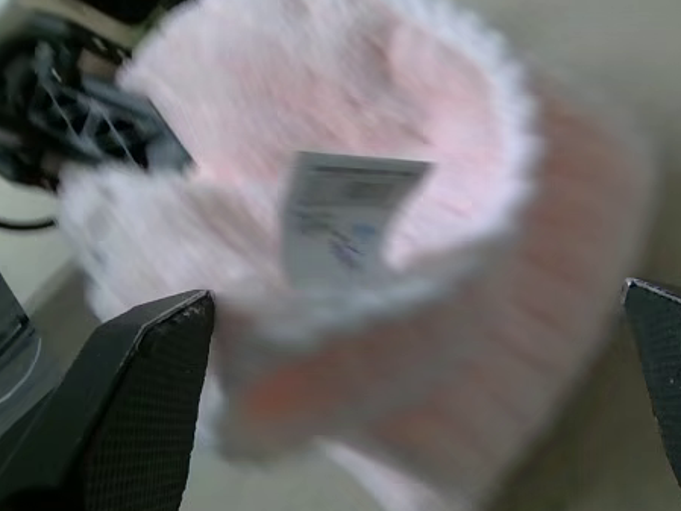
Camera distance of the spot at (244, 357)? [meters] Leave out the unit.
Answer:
0.095
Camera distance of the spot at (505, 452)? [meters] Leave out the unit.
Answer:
0.139
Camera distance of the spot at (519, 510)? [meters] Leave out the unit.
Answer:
0.146
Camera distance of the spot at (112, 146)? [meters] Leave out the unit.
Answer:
0.191
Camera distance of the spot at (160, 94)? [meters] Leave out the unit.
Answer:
0.180
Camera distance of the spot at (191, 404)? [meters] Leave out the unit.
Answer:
0.086
